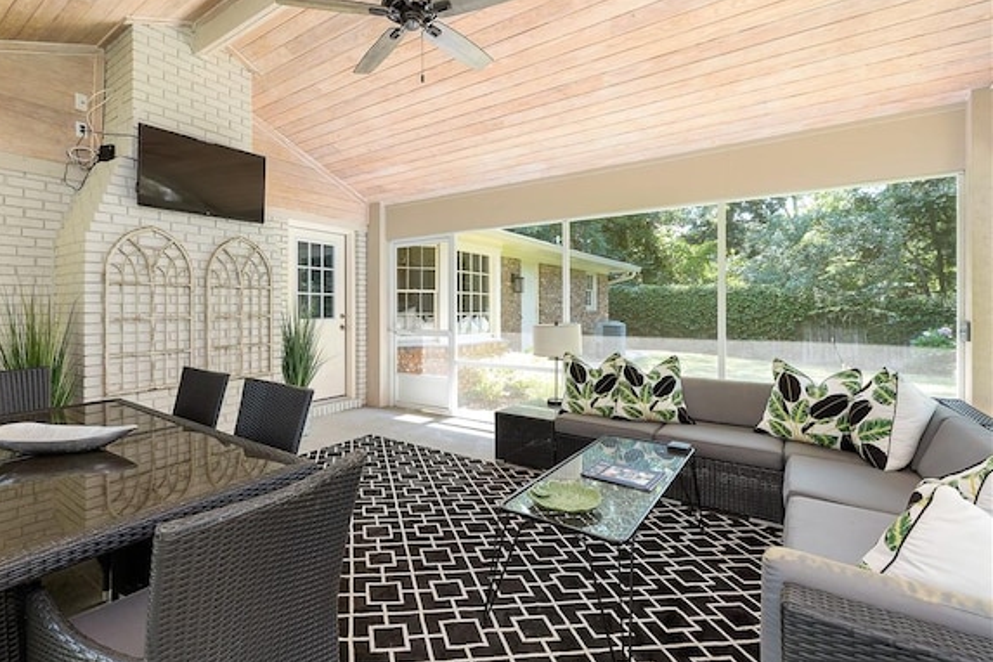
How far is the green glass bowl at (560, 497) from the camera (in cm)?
217.8
